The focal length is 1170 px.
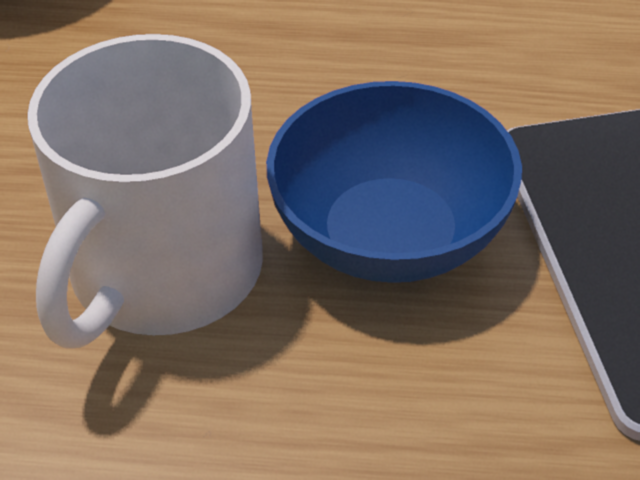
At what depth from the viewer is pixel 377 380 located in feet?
1.40

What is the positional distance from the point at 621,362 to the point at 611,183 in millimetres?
91

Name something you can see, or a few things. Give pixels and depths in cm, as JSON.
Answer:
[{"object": "mug", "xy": [150, 223], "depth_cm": 39.6}]

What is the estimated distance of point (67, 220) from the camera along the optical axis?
0.38 meters

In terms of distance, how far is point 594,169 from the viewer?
0.49 m

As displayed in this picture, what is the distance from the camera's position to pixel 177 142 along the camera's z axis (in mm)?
468

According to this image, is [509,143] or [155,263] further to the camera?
[509,143]

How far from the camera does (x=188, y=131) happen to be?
463 millimetres

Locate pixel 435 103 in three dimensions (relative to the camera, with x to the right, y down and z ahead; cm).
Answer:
(4.7, -5.6, 47.9)

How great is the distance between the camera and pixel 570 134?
50.1 centimetres

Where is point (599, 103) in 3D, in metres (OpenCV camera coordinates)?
(0.126, -0.061, 0.526)

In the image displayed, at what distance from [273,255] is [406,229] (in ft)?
0.18

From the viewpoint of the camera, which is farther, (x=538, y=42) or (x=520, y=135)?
(x=538, y=42)

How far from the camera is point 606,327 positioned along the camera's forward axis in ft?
1.41

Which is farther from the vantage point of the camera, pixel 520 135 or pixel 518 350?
pixel 520 135

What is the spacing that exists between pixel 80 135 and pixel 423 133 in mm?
141

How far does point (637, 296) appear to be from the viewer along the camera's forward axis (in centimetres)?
44.0

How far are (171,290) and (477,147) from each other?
140 mm
